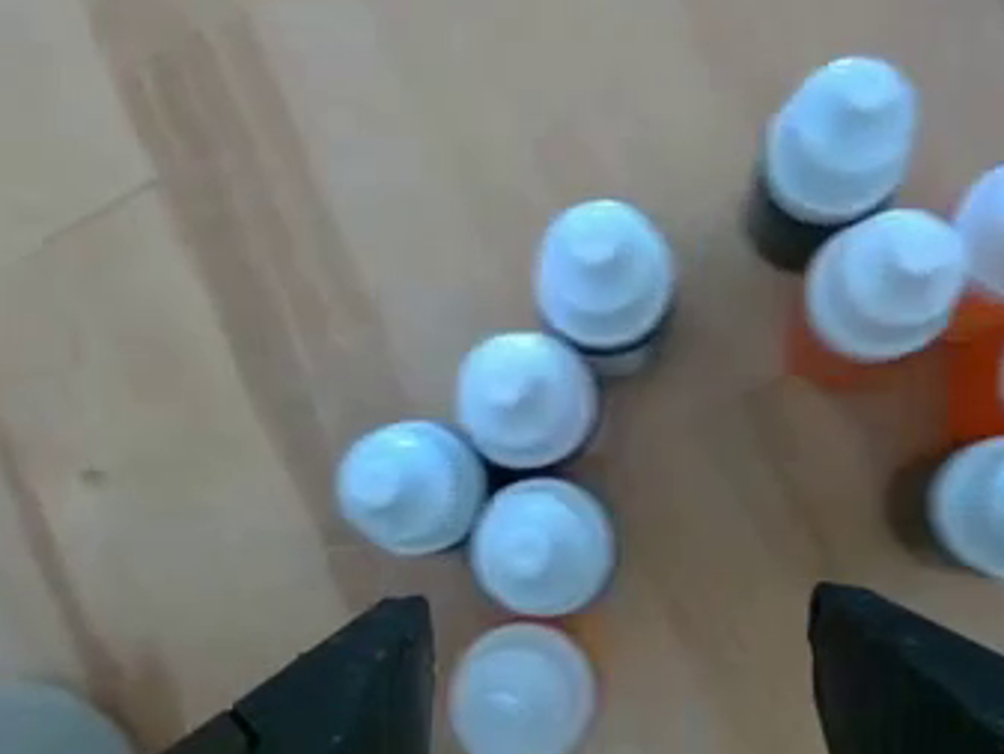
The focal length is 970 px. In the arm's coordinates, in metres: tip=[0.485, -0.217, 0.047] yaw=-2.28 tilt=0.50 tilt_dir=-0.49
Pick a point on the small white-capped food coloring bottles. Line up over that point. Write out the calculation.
Small white-capped food coloring bottles: pixel (525, 490)
Where the gripper would land: (623, 602)
Error right in the image ≈ -0.011 m
Error up in the image ≈ 0.014 m
Image right, in the arm's axes = (cos(yaw), sin(yaw)) = (cos(-2.28), sin(-2.28)) = (-0.651, -0.759)
Image up, in the arm's axes = (-sin(yaw), cos(yaw)) = (0.759, -0.651)
Move = error right · image right + error up · image up = -0.011 · (-0.651, -0.759) + 0.014 · (0.759, -0.651) = (0.018, -0.001) m
Target = tip + move = (0.485, -0.217) + (0.018, -0.001) = (0.503, -0.218) m
Distance to move = √(0.018² + (-0.001)²) = 0.018 m
Already lined up (within 0.02 m)? 0.018 < 0.02, so yes
